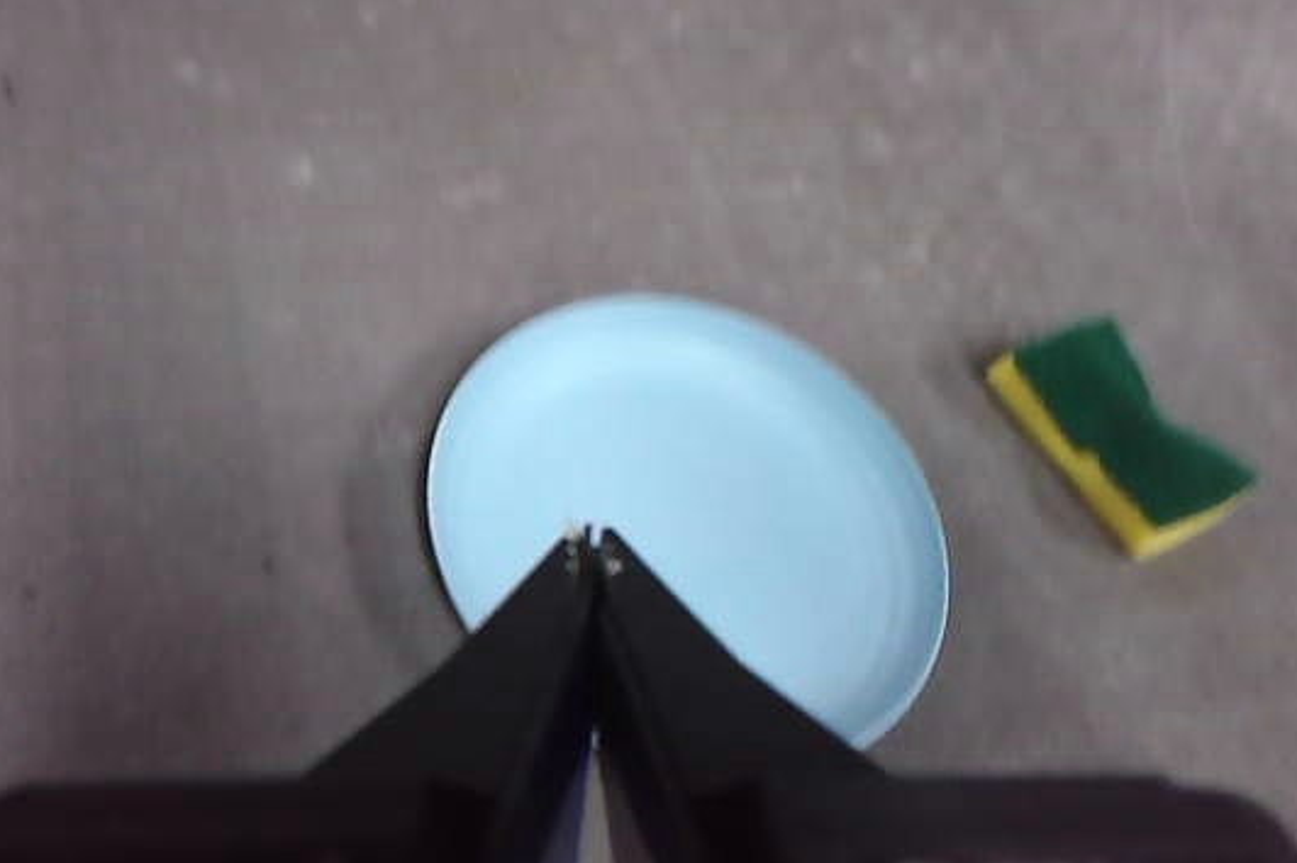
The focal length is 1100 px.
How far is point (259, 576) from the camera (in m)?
0.380
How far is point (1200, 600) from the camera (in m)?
0.479
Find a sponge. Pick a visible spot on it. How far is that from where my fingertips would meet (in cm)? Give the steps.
Where the fingertips would meet: pixel (590, 566), depth: about 13.3 cm
Sponge: pixel (1122, 437), depth: about 47.9 cm
Ahead = object depth - fingertip depth = 47.9 - 13.3 = 34.6 cm
Right of the fingertips: about 22.9 cm
Down from the fingertips: about 1.4 cm
Total distance = sqrt(ahead^2 + right^2 + down^2) = sqrt(34.6^2 + 22.9^2 + 1.4^2) = 41.5 cm
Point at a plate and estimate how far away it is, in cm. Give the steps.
Position in the image: (688, 510)
Opposite edges: (439, 421), (950, 574)
Size in pixels = sqrt((950 - 439)^2 + (574 - 421)^2) = 533 px
Physical size: about 20.3 cm
Distance from the camera = focal length * physical size / size in pixels = 1100 * 20.3 / 533 = 41.9 cm
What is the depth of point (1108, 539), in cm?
48.6
